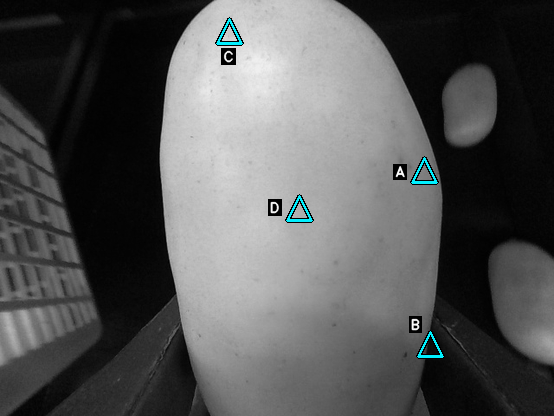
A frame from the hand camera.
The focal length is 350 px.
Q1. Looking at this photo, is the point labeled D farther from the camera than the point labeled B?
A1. No.

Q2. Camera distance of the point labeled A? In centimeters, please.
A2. Approx. 6.7 centimeters.

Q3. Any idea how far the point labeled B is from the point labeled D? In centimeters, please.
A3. Approx. 5.0 centimeters.

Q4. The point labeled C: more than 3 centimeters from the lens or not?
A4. Yes.

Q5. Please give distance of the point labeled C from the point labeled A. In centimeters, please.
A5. Approx. 4.5 centimeters.

